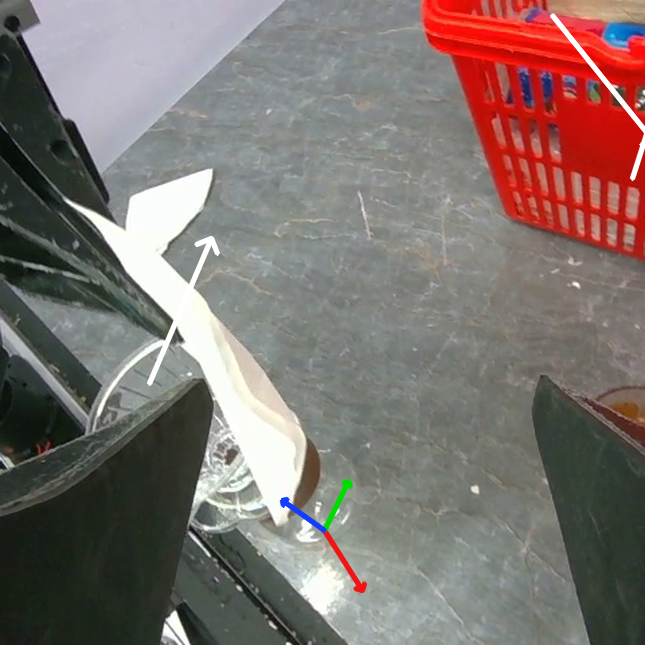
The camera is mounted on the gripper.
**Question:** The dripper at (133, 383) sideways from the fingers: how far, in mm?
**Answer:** 141 mm to the left.

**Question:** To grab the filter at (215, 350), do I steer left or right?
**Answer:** Left.

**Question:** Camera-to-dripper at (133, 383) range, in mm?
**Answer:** 341 mm.

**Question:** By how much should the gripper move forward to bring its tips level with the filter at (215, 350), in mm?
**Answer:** 47 mm.

